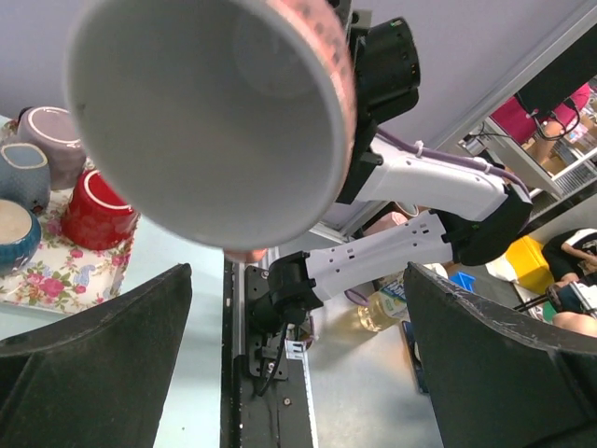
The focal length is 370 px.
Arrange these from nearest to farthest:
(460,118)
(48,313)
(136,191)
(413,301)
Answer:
(136,191)
(413,301)
(48,313)
(460,118)

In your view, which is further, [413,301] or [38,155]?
[38,155]

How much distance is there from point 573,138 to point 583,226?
0.801 metres

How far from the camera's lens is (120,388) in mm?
90

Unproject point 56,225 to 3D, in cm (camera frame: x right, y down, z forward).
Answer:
(-34.0, -0.2, 50.1)

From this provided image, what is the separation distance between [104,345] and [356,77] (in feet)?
0.832

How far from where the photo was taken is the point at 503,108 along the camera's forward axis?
0.799 m

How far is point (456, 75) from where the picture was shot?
2.155ft

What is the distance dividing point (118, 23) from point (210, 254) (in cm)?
57.4

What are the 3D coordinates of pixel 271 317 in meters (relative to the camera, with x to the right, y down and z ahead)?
(-0.046, 0.141, 0.567)

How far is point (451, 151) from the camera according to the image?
807mm

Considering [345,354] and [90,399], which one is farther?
[345,354]

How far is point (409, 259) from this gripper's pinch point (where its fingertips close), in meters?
0.371

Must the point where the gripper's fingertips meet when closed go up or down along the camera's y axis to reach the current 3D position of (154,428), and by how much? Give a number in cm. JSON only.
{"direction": "down", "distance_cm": 4.5}

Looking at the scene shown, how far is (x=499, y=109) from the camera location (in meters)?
0.804

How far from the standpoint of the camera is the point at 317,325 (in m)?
0.688

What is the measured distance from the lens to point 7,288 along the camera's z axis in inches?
16.64

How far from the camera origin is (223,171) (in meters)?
0.116

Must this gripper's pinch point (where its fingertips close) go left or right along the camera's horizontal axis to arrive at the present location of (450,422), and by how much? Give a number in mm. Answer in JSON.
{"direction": "right", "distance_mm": 44}

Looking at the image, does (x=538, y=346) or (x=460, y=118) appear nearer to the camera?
(x=538, y=346)

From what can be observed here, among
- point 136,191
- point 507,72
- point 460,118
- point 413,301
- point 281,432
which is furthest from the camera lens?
point 460,118

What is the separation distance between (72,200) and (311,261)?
13.04 inches

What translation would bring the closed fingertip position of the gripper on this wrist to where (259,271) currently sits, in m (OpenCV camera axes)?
(-0.075, 0.063, 0.516)

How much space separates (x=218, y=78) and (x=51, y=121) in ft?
1.611

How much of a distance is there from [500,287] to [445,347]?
143.40 inches

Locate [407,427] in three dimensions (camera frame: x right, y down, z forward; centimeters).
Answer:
(19.5, 37.0, 66.8)

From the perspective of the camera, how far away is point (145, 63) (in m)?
0.100
